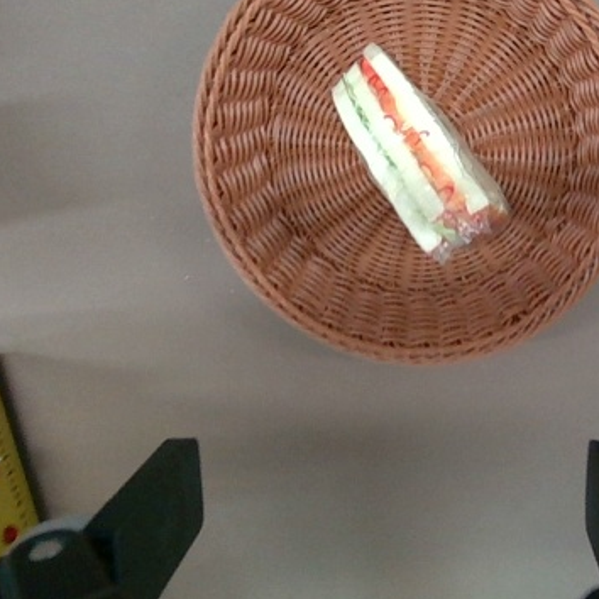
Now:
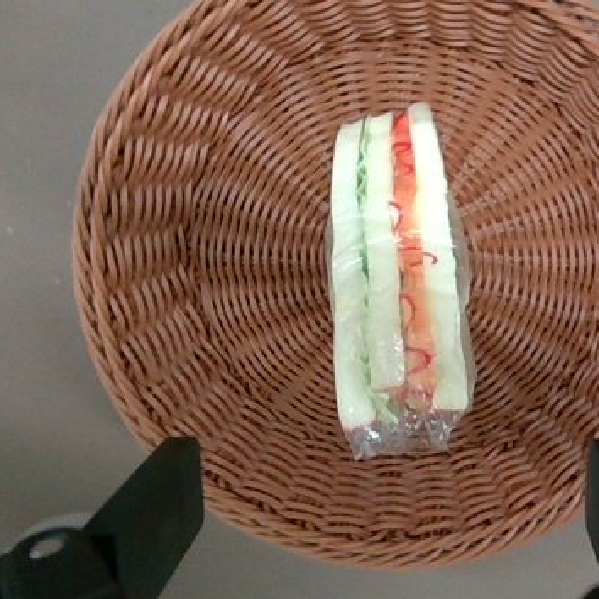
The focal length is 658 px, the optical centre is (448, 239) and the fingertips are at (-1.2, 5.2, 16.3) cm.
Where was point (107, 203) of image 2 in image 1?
[230, 221]
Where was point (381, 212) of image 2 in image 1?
[382, 125]
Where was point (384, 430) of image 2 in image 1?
[449, 240]
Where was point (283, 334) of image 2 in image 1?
[380, 240]
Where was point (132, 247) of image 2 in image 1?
[260, 240]
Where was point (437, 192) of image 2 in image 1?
[408, 92]
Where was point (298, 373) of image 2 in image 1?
[404, 258]
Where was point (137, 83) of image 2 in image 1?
[202, 140]
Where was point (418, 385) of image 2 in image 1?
[456, 207]
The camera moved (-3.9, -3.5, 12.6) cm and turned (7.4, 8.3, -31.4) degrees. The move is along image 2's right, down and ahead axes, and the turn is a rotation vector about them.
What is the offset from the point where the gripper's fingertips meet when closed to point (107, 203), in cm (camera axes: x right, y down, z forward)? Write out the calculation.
In image 1: (230, 221)
Lens distortion: small
With the camera's turn undone = (230, 221) rotated by (-7.4, -8.3, 31.4) degrees = (146, 160)
Disparity in y = 160 - 203 = -43 px
Pixels from centre = 160 - 239 = -79 px
Depth = (focal length * move down - pixels from centre * move ahead) / disparity = (658 * (-3.5) - (-79) * 12.6) / (-43) = (-2303 - (-995.4)) / (-43) = -1307.6 / (-43) = 30.4 cm
Right of the camera = (x - centre x) * depth / focal length = (107 - 448) * 30.4 / 658 = -15.8 cm
Down from the camera = (y - centre y) * depth / focal length = (203 - 239) * 30.4 / 658 = -1.7 cm
From the fingertips = (right, down, depth) - fingertips = (-15.8, -1.7, 30.4) - (-1.2, 5.2, 16.3) = (-14.6, -6.9, 14.1) cm
Would the fingertips close on that exact spot? no
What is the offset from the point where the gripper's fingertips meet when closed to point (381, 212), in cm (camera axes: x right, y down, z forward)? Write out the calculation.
In image 1: (382, 125)
Lens distortion: small
With the camera's turn undone = (382, 125) rotated by (-7.4, -8.3, 31.4) degrees = (338, 163)
Disparity in y = 163 - 212 = -49 px
Pixels from centre = 163 - 239 = -76 px
Depth = (focal length * move down - pixels from centre * move ahead) / disparity = (658 * (-3.5) - (-76) * 12.6) / (-49) = (-2303 - (-957.6)) / (-49) = -1345.4 / (-49) = 27.5 cm
Right of the camera = (x - centre x) * depth / focal length = (381 - 448) * 27.5 / 658 = -2.8 cm
Down from the camera = (y - centre y) * depth / focal length = (212 - 239) * 27.5 / 658 = -1.1 cm
From the fingertips = (right, down, depth) - fingertips = (-2.8, -1.1, 27.5) - (-1.2, 5.2, 16.3) = (-1.6, -6.3, 11.2) cm
Would the fingertips close on that exact spot? no
